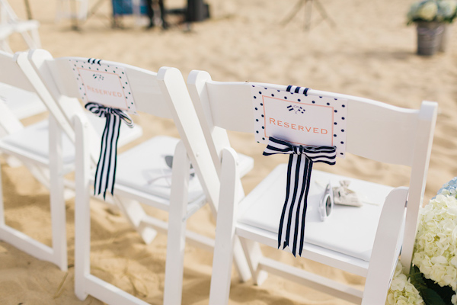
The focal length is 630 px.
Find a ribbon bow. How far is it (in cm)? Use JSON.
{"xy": [297, 187], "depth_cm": 123.0}
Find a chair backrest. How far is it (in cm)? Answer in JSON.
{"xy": [361, 133], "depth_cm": 108.5}
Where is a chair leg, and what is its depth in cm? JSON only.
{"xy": [82, 213], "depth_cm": 147.8}
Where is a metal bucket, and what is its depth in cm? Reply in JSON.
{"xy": [429, 37], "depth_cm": 356.0}
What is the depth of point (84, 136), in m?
1.422
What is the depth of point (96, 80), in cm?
129.5
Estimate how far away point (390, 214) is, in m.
1.118
